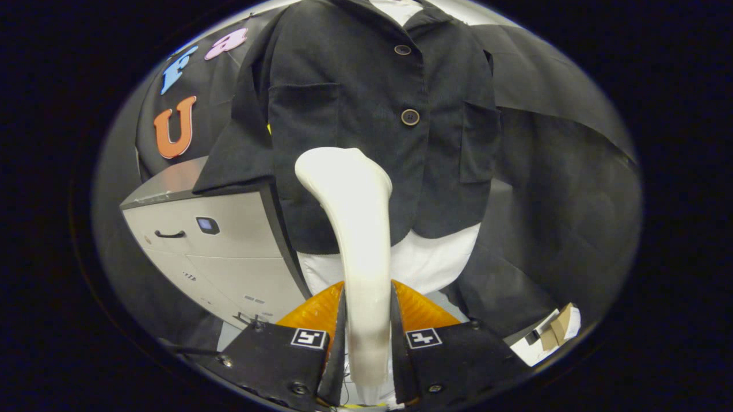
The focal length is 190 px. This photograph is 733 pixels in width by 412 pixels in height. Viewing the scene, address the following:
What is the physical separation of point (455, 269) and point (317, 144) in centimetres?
35.8

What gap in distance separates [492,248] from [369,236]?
0.97 metres

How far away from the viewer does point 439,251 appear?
29.0 centimetres

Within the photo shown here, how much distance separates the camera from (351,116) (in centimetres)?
17.8

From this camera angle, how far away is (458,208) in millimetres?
262

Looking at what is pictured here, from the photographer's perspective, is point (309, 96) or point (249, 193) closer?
point (309, 96)

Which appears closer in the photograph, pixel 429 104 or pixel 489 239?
pixel 429 104

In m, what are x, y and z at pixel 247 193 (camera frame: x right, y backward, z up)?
(-0.152, -0.200, 0.019)

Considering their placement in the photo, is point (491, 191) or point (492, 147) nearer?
point (492, 147)

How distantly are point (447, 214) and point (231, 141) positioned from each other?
35.0 centimetres

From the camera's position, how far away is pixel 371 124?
0.19 meters

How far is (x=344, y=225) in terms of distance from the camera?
121 millimetres

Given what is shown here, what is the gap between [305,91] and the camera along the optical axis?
0.488 feet

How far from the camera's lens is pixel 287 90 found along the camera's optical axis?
14.3 cm

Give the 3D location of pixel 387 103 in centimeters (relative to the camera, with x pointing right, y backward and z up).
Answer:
(2.3, -18.1, 13.6)

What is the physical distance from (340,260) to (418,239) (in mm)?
120

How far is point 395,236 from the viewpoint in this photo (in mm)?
235

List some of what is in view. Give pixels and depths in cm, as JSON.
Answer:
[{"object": "garment steamer", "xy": [357, 240], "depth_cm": 11.8}, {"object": "dark jacket", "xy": [377, 114], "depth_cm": 18.4}]
